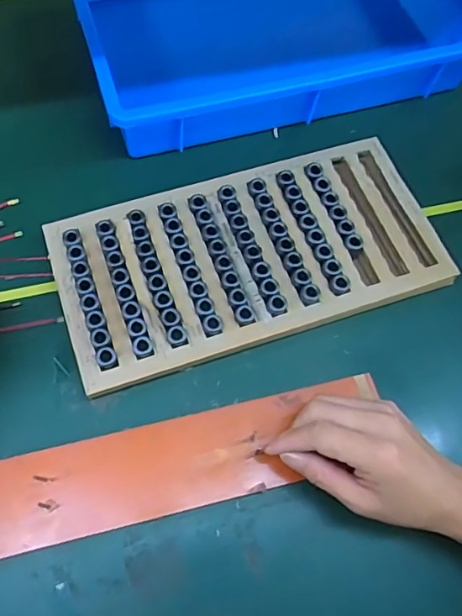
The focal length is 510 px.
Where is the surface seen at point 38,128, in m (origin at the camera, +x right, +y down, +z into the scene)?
(-0.255, -0.238, 0.660)

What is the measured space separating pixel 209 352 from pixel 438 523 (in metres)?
0.212

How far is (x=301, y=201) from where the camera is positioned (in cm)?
49.8

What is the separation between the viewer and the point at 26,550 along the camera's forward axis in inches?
15.02

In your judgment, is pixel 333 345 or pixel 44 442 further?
pixel 333 345

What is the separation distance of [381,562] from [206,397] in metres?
0.183

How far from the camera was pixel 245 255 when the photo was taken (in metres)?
0.479

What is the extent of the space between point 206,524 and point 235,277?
0.205m

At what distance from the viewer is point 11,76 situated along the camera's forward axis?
0.639m

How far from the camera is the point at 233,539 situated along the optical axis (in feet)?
1.334

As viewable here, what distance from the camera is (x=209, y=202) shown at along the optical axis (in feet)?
1.652

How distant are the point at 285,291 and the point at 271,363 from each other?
0.067 m

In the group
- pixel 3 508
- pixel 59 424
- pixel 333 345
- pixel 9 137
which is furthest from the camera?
pixel 9 137

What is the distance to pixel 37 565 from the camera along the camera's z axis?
1.262 ft

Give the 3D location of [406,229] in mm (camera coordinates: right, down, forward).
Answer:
(170, -76, 506)

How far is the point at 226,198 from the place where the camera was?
1.624ft

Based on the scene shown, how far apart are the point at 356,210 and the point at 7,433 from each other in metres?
0.375

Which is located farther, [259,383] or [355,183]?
[355,183]

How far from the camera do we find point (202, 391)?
0.451 m

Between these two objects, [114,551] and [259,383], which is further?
[259,383]

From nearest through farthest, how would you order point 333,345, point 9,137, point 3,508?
point 3,508 < point 333,345 < point 9,137

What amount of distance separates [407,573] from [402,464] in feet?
0.322

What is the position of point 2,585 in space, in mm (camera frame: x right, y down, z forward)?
(-169, 206, 378)
